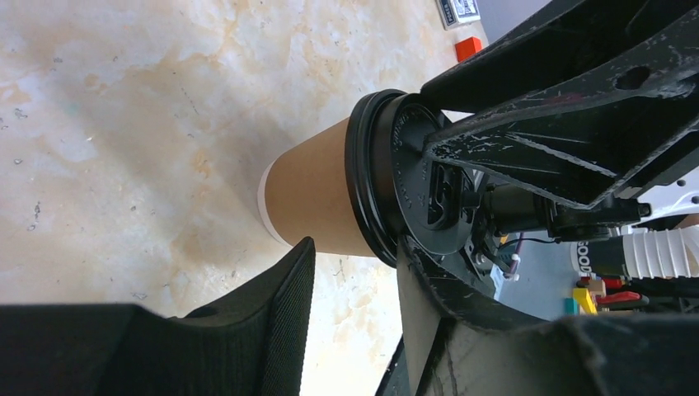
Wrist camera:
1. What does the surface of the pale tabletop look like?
It is a cream colour with blotchy tan patches and small dark specks.
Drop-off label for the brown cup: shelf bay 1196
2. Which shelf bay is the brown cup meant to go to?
The brown cup should go to shelf bay 1196.
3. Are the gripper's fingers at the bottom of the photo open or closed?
They are open, with a clear gap between them.
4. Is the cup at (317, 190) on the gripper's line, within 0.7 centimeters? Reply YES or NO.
NO
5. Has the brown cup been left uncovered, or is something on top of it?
It is covered with a black lid.
